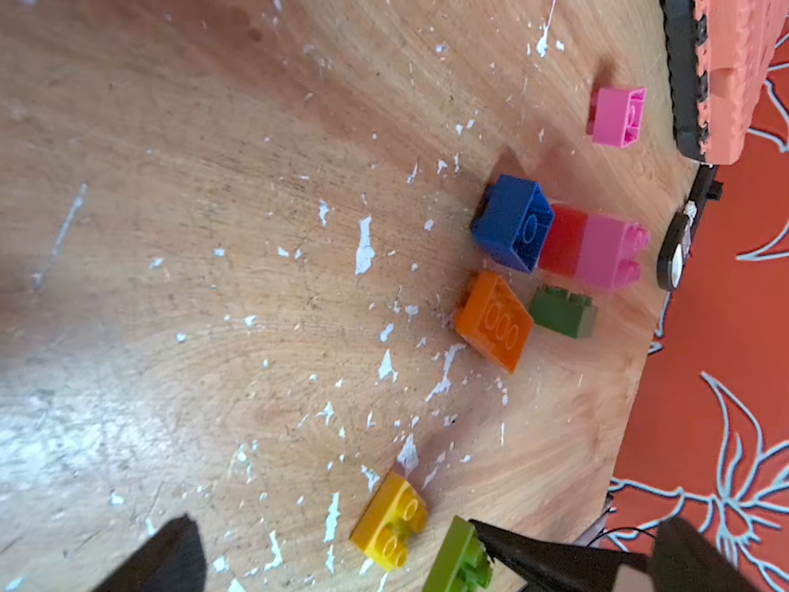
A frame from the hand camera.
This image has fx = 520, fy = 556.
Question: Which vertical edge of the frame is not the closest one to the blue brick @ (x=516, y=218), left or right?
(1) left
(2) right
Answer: (1)

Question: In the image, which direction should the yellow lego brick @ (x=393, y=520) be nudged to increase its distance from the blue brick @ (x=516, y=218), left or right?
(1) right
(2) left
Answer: (2)

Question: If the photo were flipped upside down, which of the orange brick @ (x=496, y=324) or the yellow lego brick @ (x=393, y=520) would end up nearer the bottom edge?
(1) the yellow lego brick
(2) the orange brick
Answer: (2)

